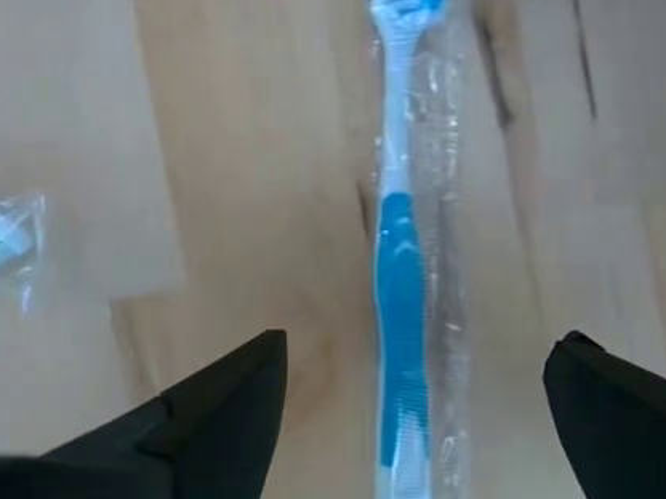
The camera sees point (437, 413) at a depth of 4.8 in.
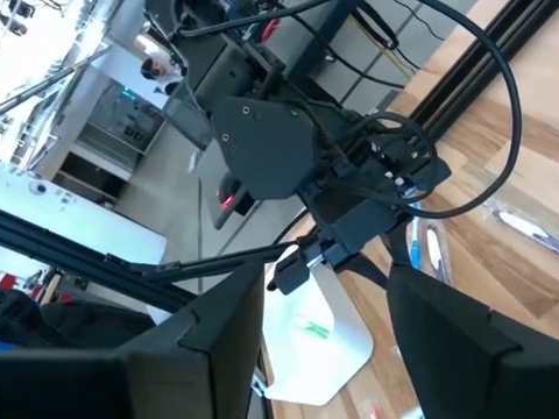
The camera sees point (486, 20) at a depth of 23.2 in.
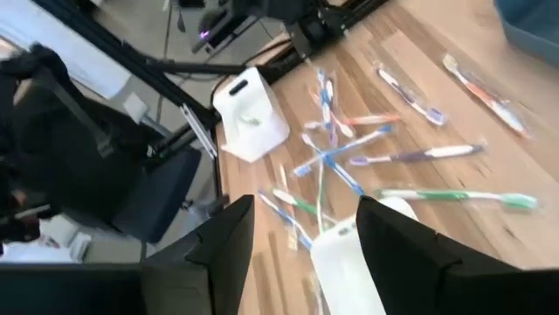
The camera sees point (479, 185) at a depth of 14.4 in.
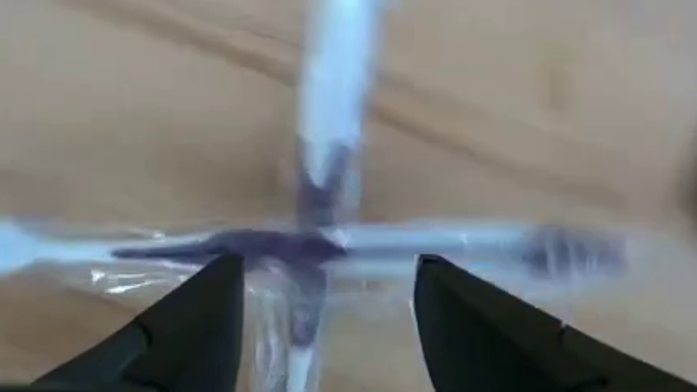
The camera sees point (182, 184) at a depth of 5.7 in.
